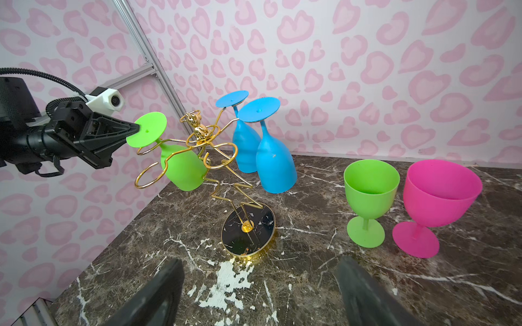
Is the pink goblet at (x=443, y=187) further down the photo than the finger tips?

no

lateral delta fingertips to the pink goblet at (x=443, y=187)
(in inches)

12.6 in right

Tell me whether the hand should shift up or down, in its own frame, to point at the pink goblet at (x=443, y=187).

down

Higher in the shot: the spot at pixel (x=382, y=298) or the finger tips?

the finger tips

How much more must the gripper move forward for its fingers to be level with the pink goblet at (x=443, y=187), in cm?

about 19.8 cm

